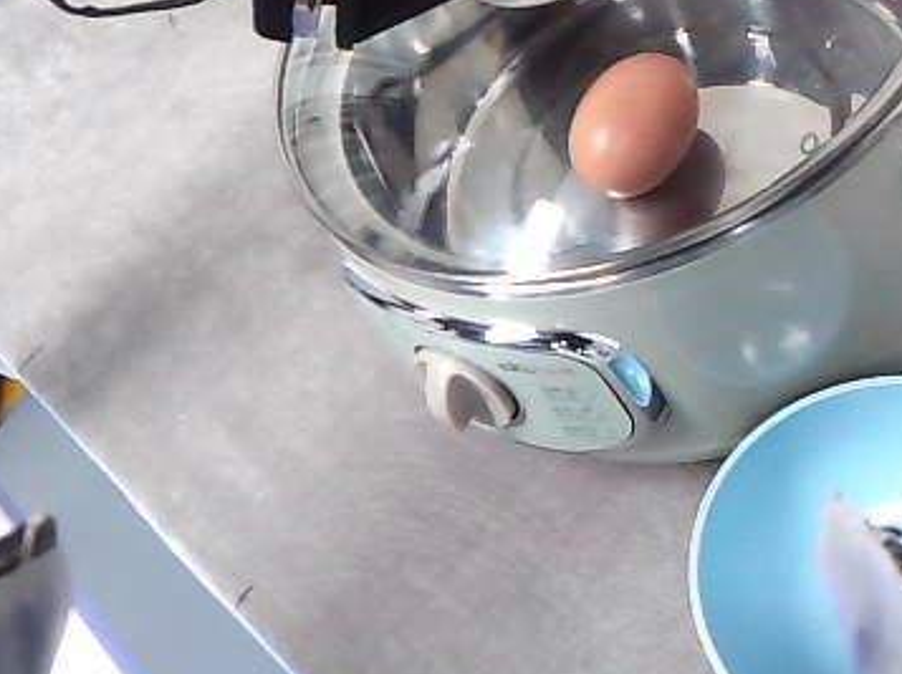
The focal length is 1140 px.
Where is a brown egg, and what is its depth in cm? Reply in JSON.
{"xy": [635, 119], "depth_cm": 40.4}
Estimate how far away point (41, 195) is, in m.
0.690
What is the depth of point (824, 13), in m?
0.437
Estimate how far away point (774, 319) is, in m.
0.332
